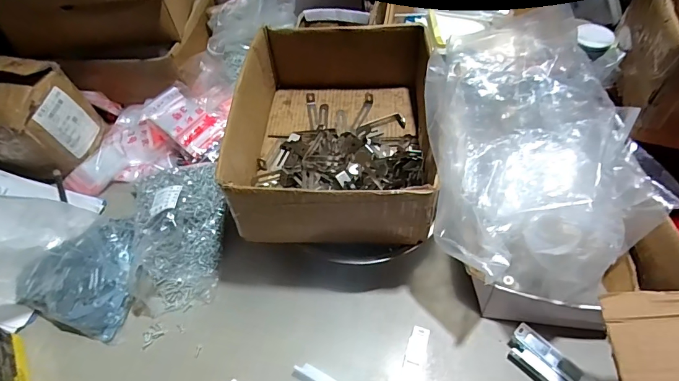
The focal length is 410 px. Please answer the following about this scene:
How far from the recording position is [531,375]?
0.49 metres

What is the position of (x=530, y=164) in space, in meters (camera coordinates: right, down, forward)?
(0.244, -0.033, 0.531)

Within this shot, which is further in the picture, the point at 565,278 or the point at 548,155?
the point at 548,155

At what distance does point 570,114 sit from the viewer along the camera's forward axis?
53.5 centimetres

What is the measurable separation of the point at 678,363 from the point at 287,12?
30.79 inches

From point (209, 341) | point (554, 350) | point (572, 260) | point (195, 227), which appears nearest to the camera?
point (572, 260)

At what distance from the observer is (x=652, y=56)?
1.574 ft

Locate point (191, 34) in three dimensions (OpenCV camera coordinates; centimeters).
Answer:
(-27.9, -29.3, 77.8)

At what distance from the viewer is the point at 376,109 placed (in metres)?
0.67

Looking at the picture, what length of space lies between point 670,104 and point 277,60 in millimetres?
523

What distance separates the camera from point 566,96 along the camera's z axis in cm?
54.1

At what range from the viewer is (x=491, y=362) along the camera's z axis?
1.680 feet

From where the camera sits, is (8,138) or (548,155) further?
(8,138)

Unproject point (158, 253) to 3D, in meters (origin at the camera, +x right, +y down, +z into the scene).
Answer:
(-0.264, 0.092, 0.603)

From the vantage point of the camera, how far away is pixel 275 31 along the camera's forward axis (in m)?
0.61

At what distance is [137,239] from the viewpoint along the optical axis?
1.968 ft

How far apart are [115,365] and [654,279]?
67.9 centimetres

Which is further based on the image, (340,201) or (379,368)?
(379,368)

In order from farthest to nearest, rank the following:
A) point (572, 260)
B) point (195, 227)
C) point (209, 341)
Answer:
1. point (195, 227)
2. point (209, 341)
3. point (572, 260)

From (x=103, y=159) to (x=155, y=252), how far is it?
22.5cm

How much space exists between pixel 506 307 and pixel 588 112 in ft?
0.88

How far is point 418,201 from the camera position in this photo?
44.7cm

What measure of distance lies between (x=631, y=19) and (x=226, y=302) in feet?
2.23
